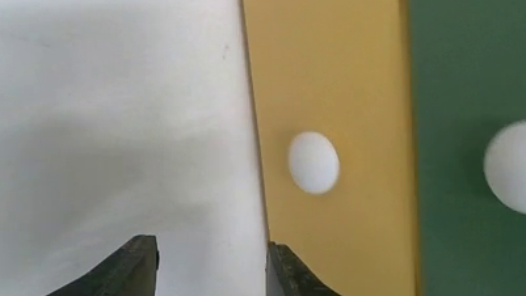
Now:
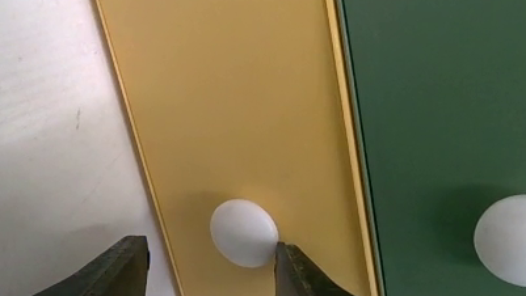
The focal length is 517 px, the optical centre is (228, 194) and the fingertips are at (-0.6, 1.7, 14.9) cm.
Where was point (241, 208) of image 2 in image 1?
[313, 141]
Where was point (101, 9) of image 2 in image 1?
out of view
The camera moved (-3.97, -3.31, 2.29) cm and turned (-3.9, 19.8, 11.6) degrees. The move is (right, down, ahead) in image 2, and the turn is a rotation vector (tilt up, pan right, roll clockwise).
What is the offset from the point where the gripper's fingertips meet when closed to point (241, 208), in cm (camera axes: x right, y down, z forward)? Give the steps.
Match in image 1: (313, 141)
Lens distortion: small
With the camera's turn undone = (313, 141) rotated by (3.9, -19.8, -11.6) degrees = (117, 107)
Shift in x = 117 − 241 = -124 px
Pixels from centre = 117 − 228 = -111 px
Depth = (focal length × move right − pixels from centre × move ahead) ÷ shift = (517 × (-3.97) − (-111) × 2.29) ÷ (-124) = (-2052.49 − (-254.19)) ÷ (-124) = -1798.3 ÷ (-124) = 14.5 cm
Right of the camera = (x − centre x) × depth ÷ focal length = (241 − 228) × 14.5 ÷ 517 = 0.4 cm
Down from the camera = (y − centre y) × depth ÷ focal length = (208 − 194) × 14.5 ÷ 517 = 0.4 cm
Offset = (right, down, depth) − fingertips = (0.4, 0.4, 14.5) − (-0.6, 1.7, 14.9) = (1.0, -1.3, -0.4) cm
If I closed now, would that point be between the fingertips? maybe
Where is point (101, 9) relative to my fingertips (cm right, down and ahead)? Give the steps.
Match in image 1: out of view, so can't triangulate
Estimated depth ≈ 14.9 cm
Right of the camera = (x − centre x) × depth ÷ focal length = (101 − 228) × 14.9 ÷ 517 = -3.7 cm
Down from the camera = (y − centre y) × depth ÷ focal length = (9 − 194) × 14.9 ÷ 517 = -5.3 cm
Offset = (right, down, depth) − fingertips = (-3.7, -5.3, 14.9) − (-0.6, 1.7, 14.9) = (-3.1, -7.0, 0.0) cm
If I closed now, would that point be between the fingertips? no
